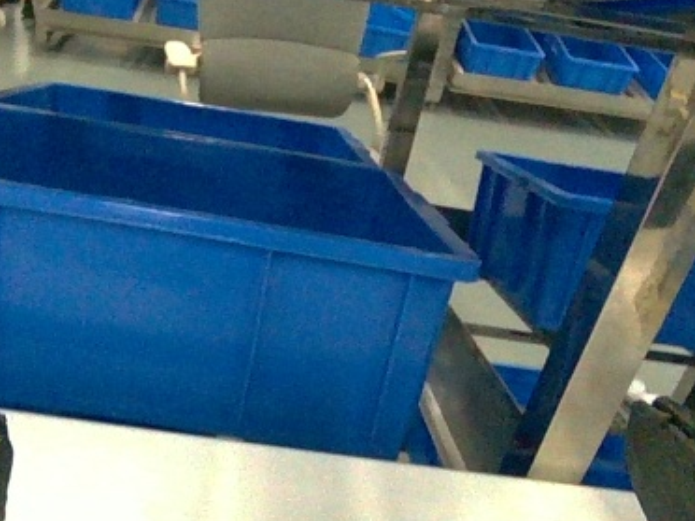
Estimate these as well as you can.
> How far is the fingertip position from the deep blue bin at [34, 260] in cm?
43.9 centimetres
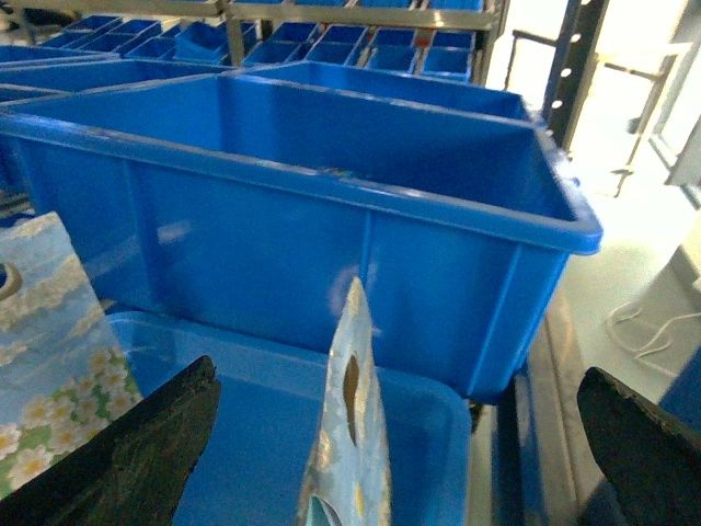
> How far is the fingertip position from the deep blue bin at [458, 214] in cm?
18.7 centimetres
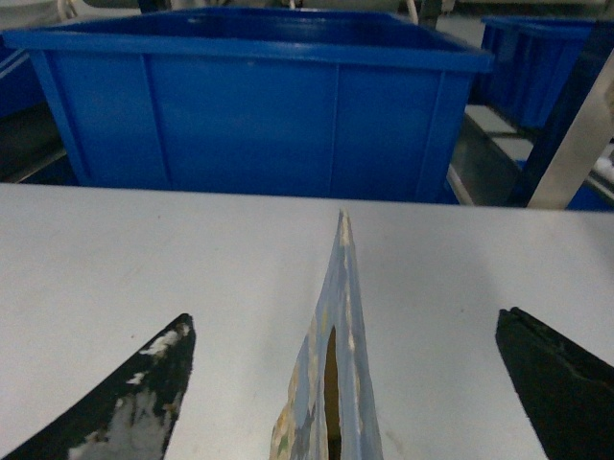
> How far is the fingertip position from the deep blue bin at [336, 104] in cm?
31.9 centimetres
